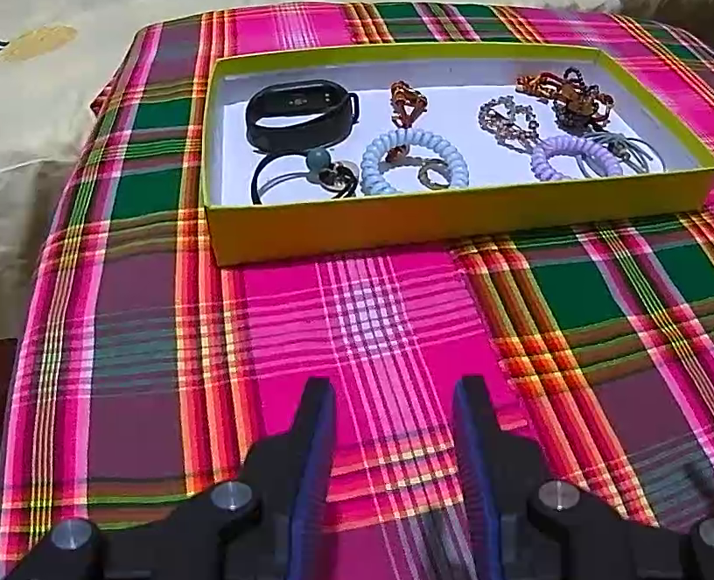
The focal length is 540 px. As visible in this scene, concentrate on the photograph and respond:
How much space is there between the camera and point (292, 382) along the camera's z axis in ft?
0.67

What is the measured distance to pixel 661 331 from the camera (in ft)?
0.72

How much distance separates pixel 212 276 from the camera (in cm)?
23.5

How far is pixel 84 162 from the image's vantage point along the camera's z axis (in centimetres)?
28.8

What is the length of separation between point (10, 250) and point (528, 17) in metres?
0.55

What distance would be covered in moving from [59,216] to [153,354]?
115 millimetres

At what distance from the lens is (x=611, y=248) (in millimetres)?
254

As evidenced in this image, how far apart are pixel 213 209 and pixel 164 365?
2.60 inches

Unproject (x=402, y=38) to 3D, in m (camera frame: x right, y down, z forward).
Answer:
(0.036, -0.204, 0.404)

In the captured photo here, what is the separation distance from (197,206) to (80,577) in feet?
0.73

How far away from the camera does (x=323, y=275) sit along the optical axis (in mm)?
237

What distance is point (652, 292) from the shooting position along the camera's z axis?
238 mm

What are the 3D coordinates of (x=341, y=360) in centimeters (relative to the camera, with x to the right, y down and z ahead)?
(-0.6, 2.8, 21.1)

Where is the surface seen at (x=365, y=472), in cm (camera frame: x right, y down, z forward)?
(0.2, 6.4, 18.1)

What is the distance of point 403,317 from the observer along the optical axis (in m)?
0.22

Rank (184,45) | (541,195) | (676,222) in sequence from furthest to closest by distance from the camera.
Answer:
(184,45)
(676,222)
(541,195)

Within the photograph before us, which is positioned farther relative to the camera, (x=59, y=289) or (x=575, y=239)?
(x=575, y=239)

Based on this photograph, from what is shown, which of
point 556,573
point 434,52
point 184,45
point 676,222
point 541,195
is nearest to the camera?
point 556,573

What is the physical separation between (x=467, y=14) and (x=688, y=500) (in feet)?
1.44

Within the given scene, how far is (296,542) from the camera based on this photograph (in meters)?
0.08

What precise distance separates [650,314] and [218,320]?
197 mm

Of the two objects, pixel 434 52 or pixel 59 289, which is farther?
pixel 434 52

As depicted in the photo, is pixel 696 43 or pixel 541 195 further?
pixel 696 43
